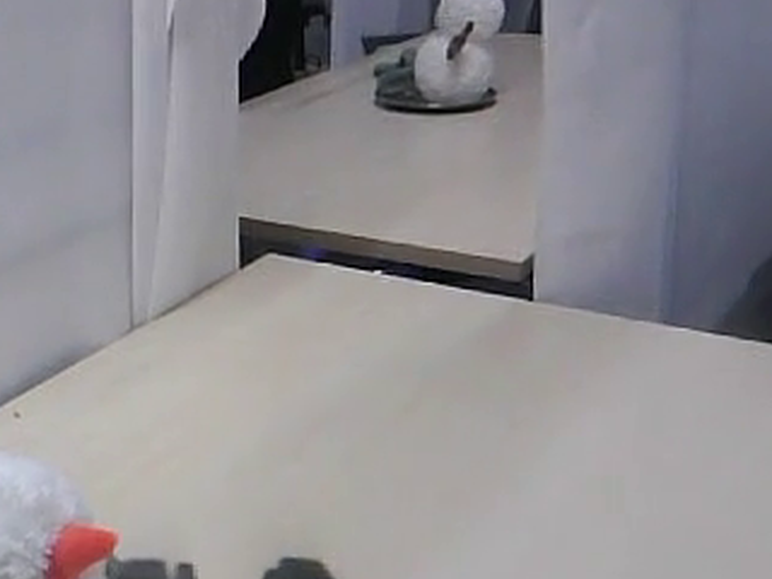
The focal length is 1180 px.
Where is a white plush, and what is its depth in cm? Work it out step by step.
Location: (471, 1)
Endpoints: (441, 3), (502, 16)
Apparent size = sqrt((502 - 441)**2 + (16 - 3)**2) = 62 px
True size ~ 10.6 cm
Depth = focal length * true size / apparent size = 1180 * 10.6 / 62 = 201.7 cm
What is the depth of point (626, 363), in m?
1.043
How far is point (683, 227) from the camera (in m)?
1.307
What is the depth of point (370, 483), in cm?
86.9
